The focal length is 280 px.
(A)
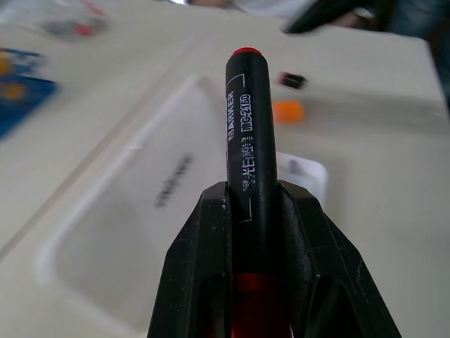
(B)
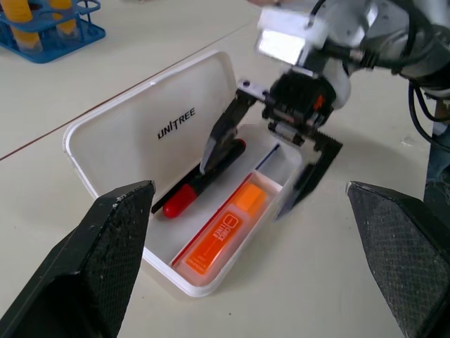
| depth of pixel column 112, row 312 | 6.7 centimetres. |
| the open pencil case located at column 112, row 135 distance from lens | 21.4 centimetres. |
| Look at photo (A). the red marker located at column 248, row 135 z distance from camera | 9.4 centimetres. |
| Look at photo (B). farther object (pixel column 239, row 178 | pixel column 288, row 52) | Pixel column 239, row 178. |
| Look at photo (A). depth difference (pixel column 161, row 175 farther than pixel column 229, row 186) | 11.1 centimetres. |
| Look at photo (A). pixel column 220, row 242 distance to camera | 6.2 centimetres. |
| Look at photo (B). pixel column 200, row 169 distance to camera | 27.7 centimetres. |
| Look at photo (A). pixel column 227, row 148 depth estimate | 9.7 centimetres. |
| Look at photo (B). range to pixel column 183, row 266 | 22.3 centimetres. |
